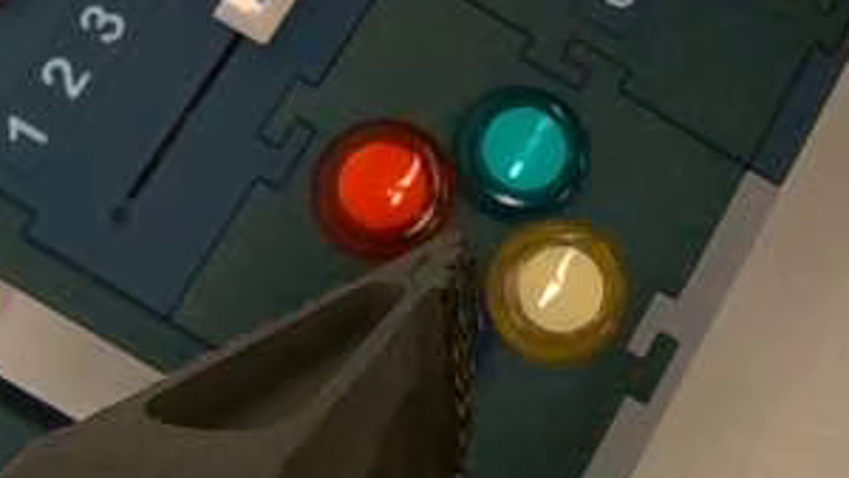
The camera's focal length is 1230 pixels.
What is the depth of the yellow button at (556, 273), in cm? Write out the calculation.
True size ~ 3.2 cm
Opposite edges: (556, 222), (556, 363)
Size in pixels = 363 - 222 = 141 px
Depth = focal length * true size / size in pixels = 1230 * 3.2 / 141 = 27.9 cm
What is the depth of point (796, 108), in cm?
30.6
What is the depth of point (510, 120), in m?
0.284
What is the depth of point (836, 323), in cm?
38.8
